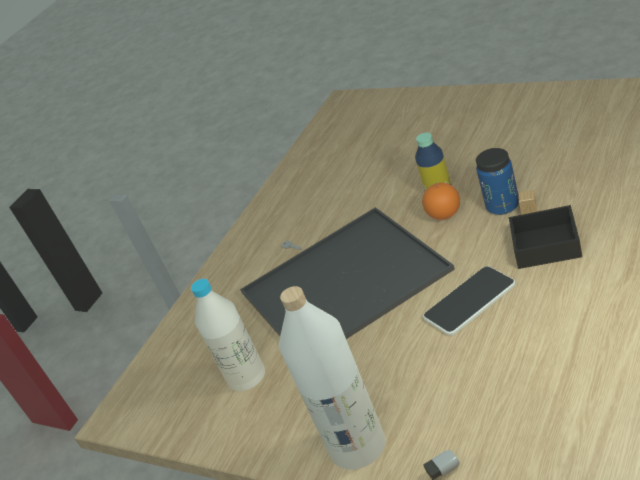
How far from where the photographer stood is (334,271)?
1.667 meters

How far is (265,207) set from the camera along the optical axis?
191.4 centimetres

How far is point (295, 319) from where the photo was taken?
45.54 inches

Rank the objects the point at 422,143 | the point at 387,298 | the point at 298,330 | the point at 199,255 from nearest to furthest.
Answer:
the point at 298,330 < the point at 387,298 < the point at 422,143 < the point at 199,255

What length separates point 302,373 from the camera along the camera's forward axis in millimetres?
1184

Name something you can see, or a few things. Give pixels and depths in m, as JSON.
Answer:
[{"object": "bottle", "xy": [329, 382], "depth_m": 1.192}]

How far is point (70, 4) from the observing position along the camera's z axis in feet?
21.285

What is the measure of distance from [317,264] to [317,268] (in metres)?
0.012

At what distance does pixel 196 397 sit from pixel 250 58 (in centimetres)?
349.1

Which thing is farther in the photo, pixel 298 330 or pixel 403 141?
pixel 403 141

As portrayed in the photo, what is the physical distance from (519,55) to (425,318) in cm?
270.8

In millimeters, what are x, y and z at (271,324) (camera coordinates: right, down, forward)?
(-86, 151, 1591)

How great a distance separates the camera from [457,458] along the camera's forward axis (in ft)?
4.067

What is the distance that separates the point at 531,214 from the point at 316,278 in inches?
16.07

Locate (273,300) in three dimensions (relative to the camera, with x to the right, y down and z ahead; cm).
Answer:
(-8.6, 11.2, 165.5)

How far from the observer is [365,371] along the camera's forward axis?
1.446 meters

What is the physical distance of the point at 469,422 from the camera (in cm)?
130.2

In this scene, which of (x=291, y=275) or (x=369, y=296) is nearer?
(x=369, y=296)
